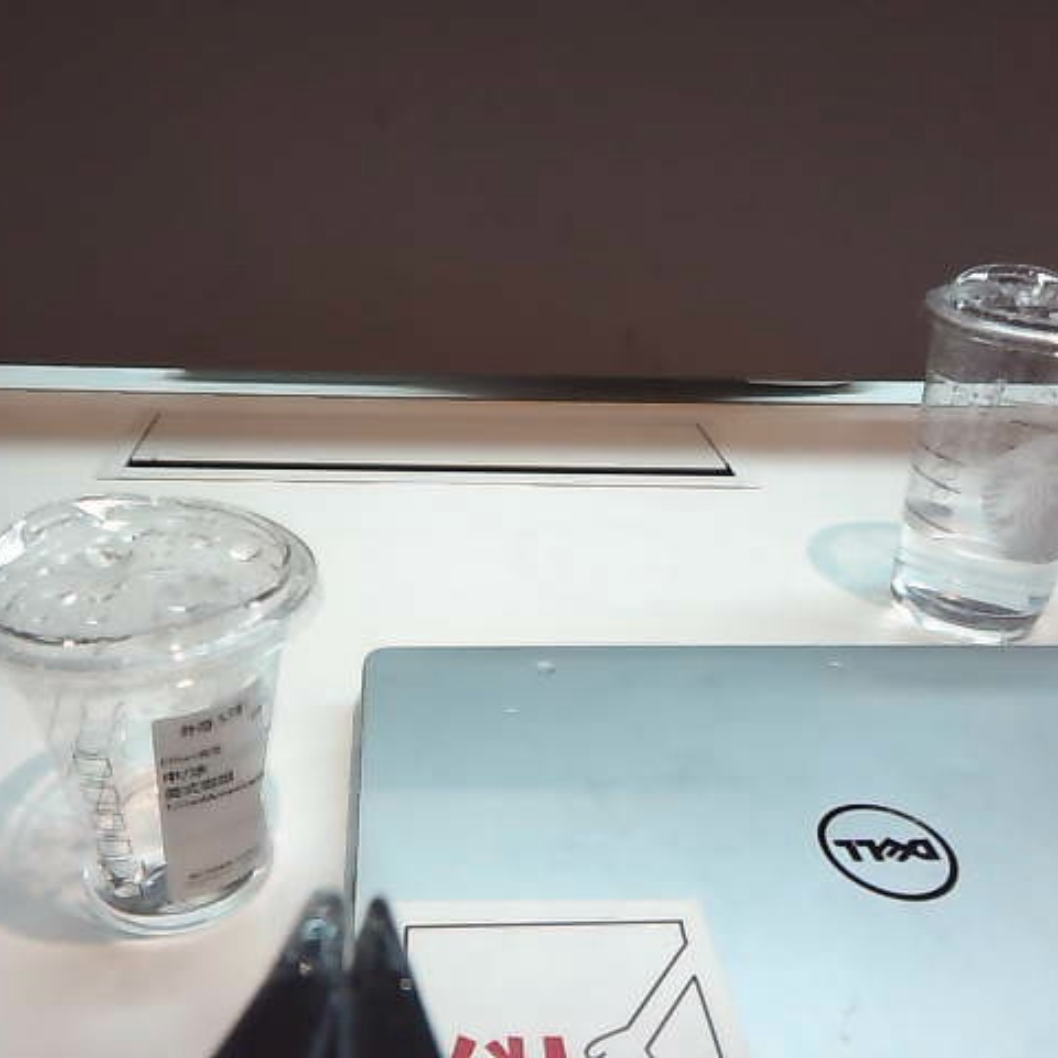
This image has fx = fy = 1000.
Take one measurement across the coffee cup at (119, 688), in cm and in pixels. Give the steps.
Real span ≈ 11.5 cm
Edge pixels: (85, 883), (153, 497)
Span in the image = √((153 − 85)² + (883 − 497)²) = 392 px
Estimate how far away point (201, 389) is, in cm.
72.7
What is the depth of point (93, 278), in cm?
68.5
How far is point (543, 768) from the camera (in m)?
0.338
